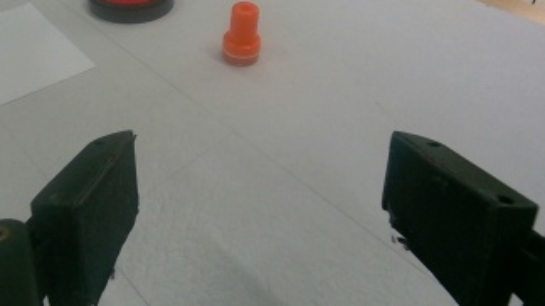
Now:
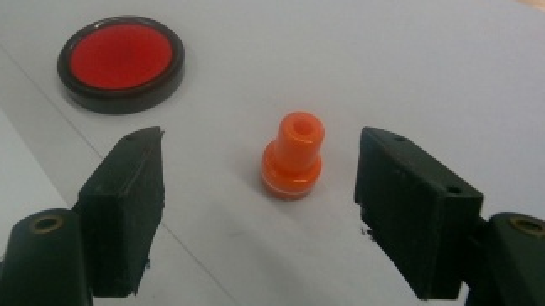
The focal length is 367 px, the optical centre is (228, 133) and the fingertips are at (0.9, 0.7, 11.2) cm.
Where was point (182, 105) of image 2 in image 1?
[170, 21]
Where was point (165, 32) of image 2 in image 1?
out of view
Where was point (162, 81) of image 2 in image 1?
[158, 2]
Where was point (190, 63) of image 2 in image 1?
[177, 0]
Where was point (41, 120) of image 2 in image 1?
[73, 24]
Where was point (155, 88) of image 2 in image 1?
[153, 5]
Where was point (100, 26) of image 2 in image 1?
out of view
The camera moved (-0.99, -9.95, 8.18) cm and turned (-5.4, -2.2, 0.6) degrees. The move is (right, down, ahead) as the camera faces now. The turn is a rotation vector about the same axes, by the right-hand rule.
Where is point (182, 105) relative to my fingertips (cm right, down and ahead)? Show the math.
Same point in image 1: (170, 21)
Lens distortion: small
With the camera's turn undone = (170, 21) rotated by (5.4, 2.2, -0.6) degrees = (181, -17)
Parallax in y = -17 - 105 = -122 px
Pixels from centre = -17 - 133 = -150 px
Depth = (focal length * move down - pixels from centre * move ahead) / parallax = (367 * (-9.95) - (-150) * 8.18) / (-122) = (-3651.65 - (-1227)) / (-122) = -2424.65 / (-122) = 19.9 cm
Right of the camera = (x - centre x) * depth / focal length = (182 - 228) * 19.9 / 367 = -2.5 cm
Down from the camera = (y - centre y) * depth / focal length = (105 - 133) * 19.9 / 367 = -1.5 cm
From the fingertips = (right, down, depth) - fingertips = (-2.5, -1.5, 19.9) - (0.9, 0.7, 11.2) = (-3.4, -2.2, 8.7) cm
Between the fingers? no
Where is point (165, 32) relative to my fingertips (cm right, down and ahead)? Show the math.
Same point in image 1: out of view, so can't triangulate
Depth: about 21.4 cm
Right of the camera = (x - centre x) * depth / focal length = (165 - 228) * 21.4 / 367 = -3.7 cm
Down from the camera = (y - centre y) * depth / focal length = (32 - 133) * 21.4 / 367 = -5.9 cm
From the fingertips = (right, down, depth) - fingertips = (-3.7, -5.9, 21.4) - (0.9, 0.7, 11.2) = (-4.6, -6.6, 10.2) cm
Between the fingers? no
